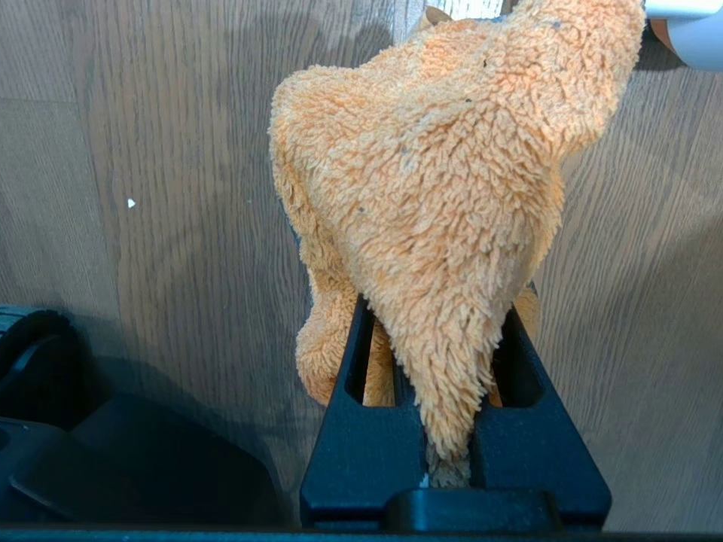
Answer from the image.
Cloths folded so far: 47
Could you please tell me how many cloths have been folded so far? So far, 47 cloths have been folded.
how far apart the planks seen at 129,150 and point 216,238 About 95 millimeters, straight-line.
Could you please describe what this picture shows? A black gripper is holding a fluffy orange cloth above a brown wood-grain floor, with a dark object at the lower left and a white object at the upper right.
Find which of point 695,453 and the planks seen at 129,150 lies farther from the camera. Looks like point 695,453.
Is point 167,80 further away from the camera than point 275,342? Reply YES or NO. NO
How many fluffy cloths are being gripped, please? There is one fluffy cloth being gripped.
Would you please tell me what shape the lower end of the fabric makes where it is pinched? A tapering, pointed shape
